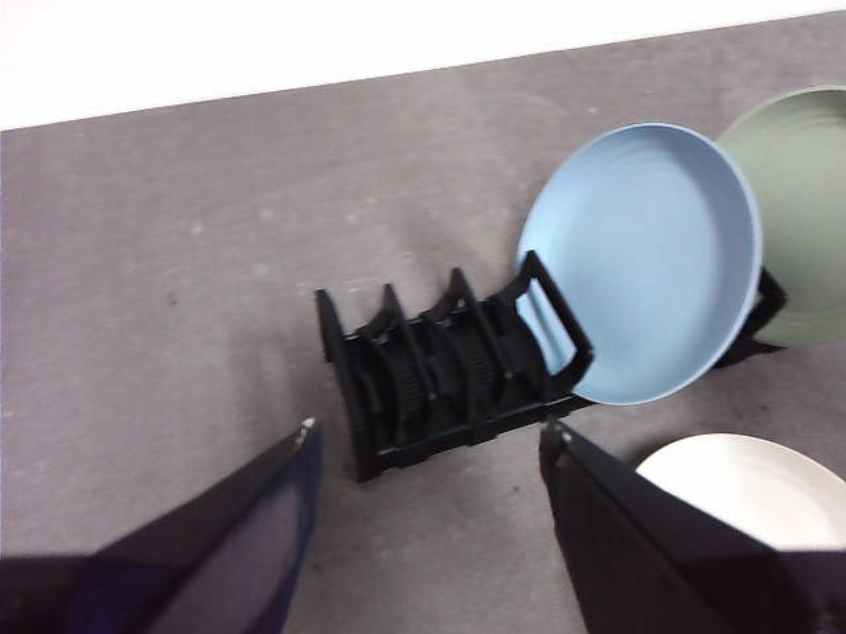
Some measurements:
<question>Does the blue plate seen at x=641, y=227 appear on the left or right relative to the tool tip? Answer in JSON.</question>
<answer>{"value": "right"}</answer>
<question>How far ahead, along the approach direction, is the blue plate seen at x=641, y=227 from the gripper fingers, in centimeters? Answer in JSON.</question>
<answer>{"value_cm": 34.4}</answer>
